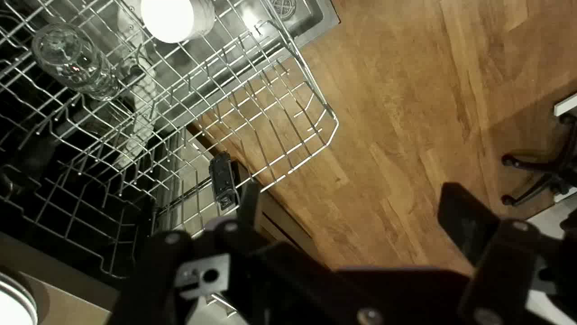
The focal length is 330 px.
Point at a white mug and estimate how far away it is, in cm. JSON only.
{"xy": [179, 19], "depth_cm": 48.8}
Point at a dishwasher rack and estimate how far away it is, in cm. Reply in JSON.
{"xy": [133, 172], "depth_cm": 74.7}
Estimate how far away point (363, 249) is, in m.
2.12
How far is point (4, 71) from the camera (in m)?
0.56
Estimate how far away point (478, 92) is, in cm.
158.0
